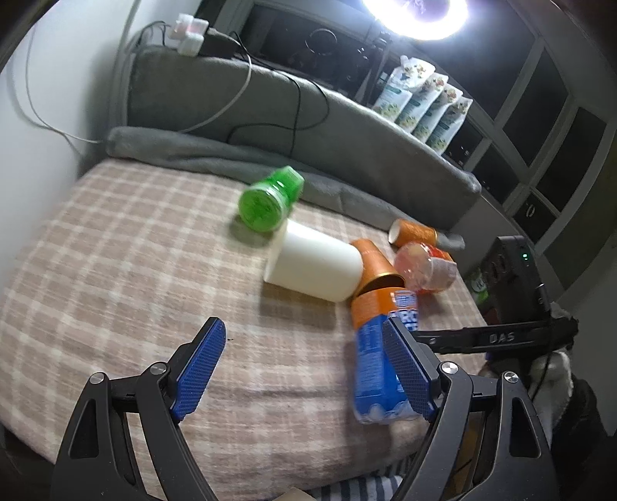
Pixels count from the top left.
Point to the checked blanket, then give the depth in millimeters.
[135, 251], 217 millimetres

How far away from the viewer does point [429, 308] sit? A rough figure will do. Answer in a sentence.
Point [429, 308] has a depth from the camera of 370 millimetres.

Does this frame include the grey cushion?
Yes.

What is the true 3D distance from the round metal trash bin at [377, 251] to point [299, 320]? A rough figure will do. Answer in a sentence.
This photo doesn't show any round metal trash bin.

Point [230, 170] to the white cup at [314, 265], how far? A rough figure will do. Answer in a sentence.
The direct distance between point [230, 170] and the white cup at [314, 265] works out to 247 millimetres.

